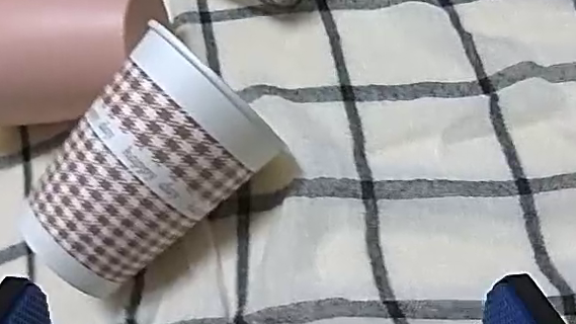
(1) Does the houndstooth paper cup at column 156, row 170 measure narrower than 4.3 cm?
Solution: No.
(2) With the houndstooth paper cup at column 156, row 170 as reference, answer right or left: where is the pink cup at column 45, row 49 in the image?
Solution: Left.
(3) Keeping the houndstooth paper cup at column 156, row 170 where it is, which way must the cloth at column 460, row 231 be moved to reach it, right or left?
Solution: Left.
(4) Looking from the pink cup at column 45, row 49 in the image, is the houndstooth paper cup at column 156, row 170 up or down?
Solution: Down.
(5) Considering only the image's vertical axis, to reach the houndstooth paper cup at column 156, row 170, which way does the cloth at column 460, row 231 need to move?
Solution: Up.
